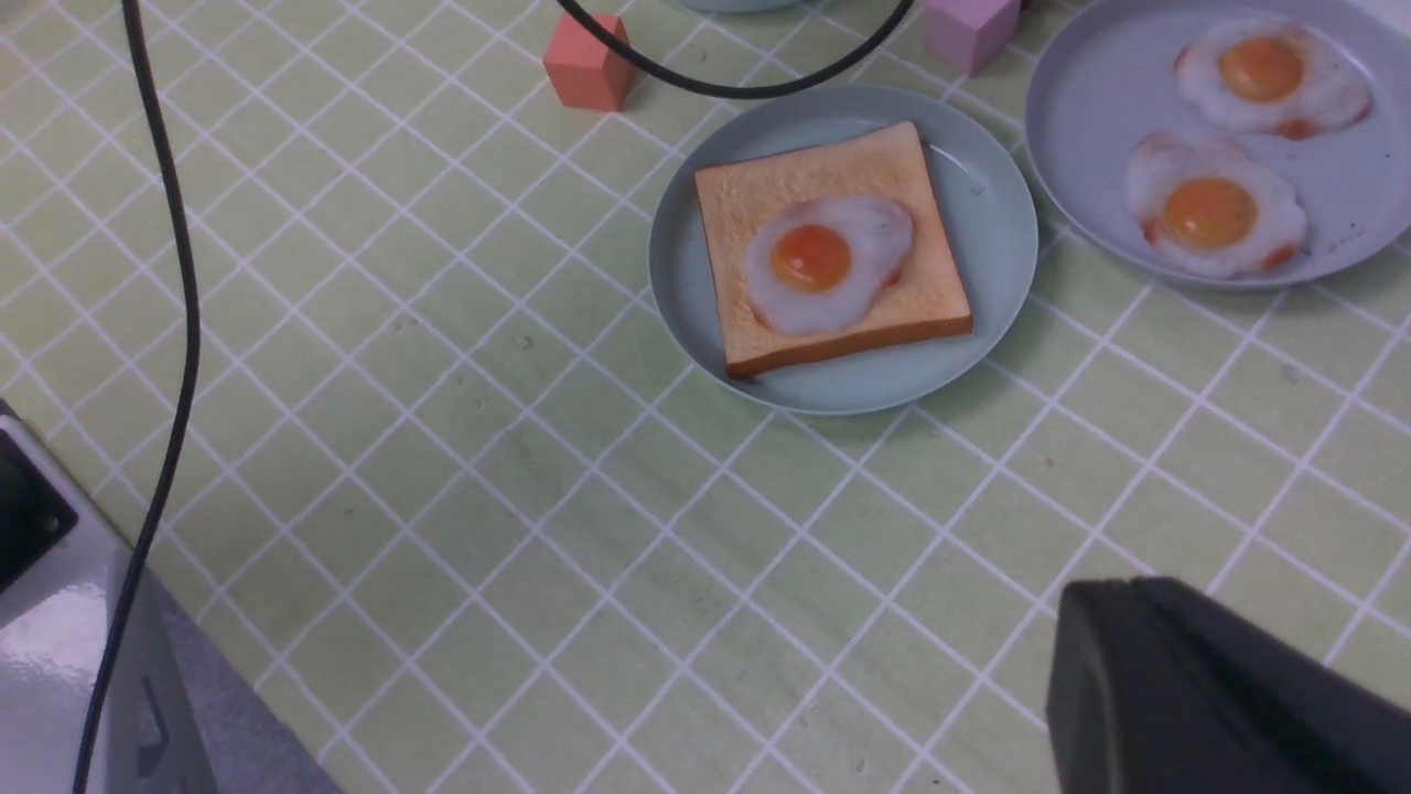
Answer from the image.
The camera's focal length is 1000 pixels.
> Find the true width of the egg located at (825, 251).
approx. 7.7 cm
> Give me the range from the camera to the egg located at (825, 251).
approx. 47.8 cm
